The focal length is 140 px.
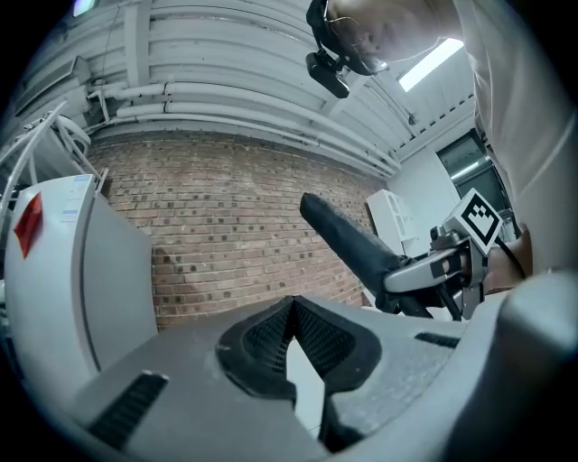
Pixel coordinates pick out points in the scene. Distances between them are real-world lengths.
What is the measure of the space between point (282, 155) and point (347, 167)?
109.9cm

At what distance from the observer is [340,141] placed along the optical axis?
1.439 meters

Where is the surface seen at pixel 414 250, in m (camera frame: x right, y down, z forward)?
(1.905, 0.323, 1.665)

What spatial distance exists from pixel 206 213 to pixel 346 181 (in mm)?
1666

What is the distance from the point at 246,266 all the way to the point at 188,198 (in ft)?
2.025

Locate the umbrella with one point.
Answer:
[348, 239]

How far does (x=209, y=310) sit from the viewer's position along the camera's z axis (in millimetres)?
664

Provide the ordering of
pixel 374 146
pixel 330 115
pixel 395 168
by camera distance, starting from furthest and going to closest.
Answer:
pixel 395 168 > pixel 374 146 > pixel 330 115

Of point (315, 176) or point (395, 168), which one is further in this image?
point (395, 168)

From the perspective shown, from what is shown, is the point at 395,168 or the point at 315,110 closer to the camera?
the point at 315,110

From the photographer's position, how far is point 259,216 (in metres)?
0.999

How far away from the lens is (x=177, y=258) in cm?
67.3

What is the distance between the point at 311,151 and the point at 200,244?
62.39 inches

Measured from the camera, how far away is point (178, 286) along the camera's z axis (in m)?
0.628

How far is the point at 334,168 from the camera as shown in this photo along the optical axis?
1.683m

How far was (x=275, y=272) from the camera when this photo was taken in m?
0.920

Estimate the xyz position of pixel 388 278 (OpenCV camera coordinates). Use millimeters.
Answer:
(133, 66, 155)

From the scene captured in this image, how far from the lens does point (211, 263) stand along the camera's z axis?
2.486 feet
